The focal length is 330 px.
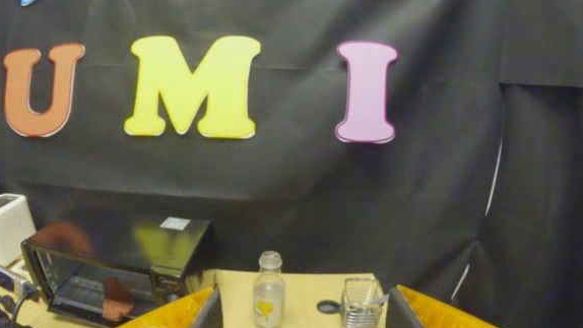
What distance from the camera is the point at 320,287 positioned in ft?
2.299

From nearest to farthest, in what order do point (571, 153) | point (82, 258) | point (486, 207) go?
1. point (82, 258)
2. point (571, 153)
3. point (486, 207)

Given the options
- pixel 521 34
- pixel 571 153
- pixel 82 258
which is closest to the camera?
pixel 82 258

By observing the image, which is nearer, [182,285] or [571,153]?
[182,285]

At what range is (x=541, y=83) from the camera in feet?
2.032

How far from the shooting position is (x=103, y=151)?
78.3cm

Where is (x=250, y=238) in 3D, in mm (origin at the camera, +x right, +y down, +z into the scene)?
(-112, 228, 851)

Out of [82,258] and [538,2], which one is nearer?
[82,258]

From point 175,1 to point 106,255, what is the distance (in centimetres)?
73.7

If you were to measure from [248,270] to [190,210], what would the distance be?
250mm

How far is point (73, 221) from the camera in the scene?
0.562 m

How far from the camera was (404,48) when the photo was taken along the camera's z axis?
2.564 feet

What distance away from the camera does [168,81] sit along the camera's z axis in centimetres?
78.2

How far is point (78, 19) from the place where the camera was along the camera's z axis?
2.314ft

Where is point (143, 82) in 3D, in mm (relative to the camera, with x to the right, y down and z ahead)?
(-395, -248, 776)

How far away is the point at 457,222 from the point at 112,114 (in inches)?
41.45

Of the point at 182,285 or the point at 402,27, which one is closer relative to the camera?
the point at 182,285

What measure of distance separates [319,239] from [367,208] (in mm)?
162

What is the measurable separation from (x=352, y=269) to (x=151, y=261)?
0.607 m

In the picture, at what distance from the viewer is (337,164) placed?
831mm

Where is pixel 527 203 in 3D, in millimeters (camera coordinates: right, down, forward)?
(616, 114, 673)

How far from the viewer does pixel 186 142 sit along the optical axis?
80.8 cm

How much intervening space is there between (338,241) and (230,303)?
0.370 metres
